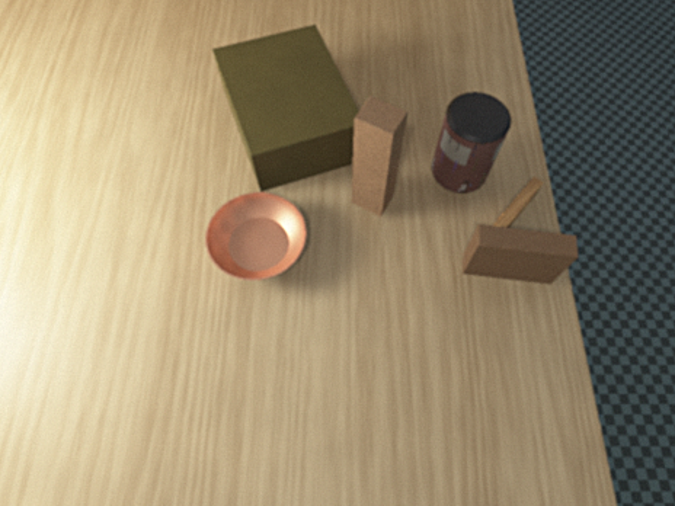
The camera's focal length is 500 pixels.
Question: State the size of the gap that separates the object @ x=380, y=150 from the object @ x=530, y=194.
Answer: Around 13 centimetres.

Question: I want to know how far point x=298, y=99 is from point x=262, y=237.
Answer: Around 17 centimetres.

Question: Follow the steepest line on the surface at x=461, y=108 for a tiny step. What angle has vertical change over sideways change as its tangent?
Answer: Around 1°.

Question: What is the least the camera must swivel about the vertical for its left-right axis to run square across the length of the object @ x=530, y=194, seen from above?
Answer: Around 42°.

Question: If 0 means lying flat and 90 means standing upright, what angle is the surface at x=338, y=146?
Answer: Around 90°.

